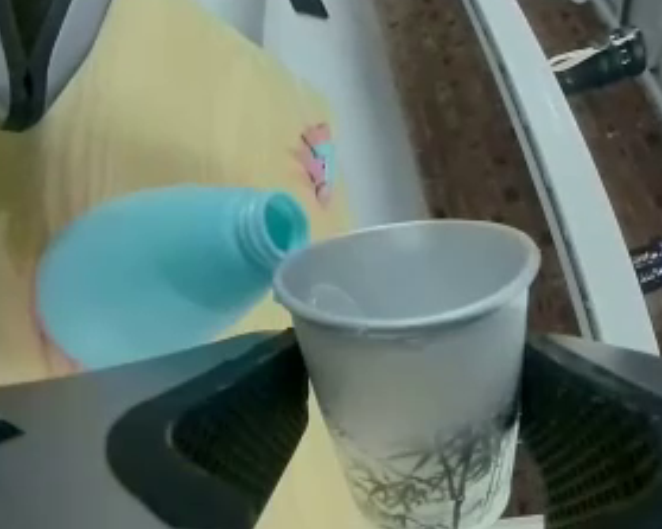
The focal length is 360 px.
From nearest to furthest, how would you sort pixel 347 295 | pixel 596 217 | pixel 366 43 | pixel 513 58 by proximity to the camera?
1. pixel 347 295
2. pixel 596 217
3. pixel 513 58
4. pixel 366 43

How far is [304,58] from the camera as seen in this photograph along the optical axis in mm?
678

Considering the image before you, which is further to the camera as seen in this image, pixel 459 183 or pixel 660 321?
pixel 459 183

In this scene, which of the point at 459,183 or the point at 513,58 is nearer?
the point at 513,58

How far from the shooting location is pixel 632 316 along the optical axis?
0.278 metres

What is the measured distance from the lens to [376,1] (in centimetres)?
132.0

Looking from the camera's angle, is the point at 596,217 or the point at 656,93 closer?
the point at 596,217

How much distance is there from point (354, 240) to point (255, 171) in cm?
24.0

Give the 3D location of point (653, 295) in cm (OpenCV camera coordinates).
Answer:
(79.8, 13.6, 71.3)

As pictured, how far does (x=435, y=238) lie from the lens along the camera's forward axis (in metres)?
0.106

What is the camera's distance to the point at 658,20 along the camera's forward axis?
19.48 inches

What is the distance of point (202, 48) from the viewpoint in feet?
0.944

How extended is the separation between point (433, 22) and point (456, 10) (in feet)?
0.356

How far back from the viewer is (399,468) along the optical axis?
0.289 feet

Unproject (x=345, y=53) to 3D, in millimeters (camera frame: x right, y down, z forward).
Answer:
(19, -553, 848)

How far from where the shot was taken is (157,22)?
247mm

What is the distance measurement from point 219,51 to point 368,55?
87.3 centimetres

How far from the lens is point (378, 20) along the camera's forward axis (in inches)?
51.00

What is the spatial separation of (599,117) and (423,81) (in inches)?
24.91

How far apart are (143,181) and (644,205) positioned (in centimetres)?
107.9

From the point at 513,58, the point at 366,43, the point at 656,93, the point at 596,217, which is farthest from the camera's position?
the point at 366,43

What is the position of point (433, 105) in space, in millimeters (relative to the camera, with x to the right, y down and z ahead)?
(343, -542, 1119)

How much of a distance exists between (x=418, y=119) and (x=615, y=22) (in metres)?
0.748
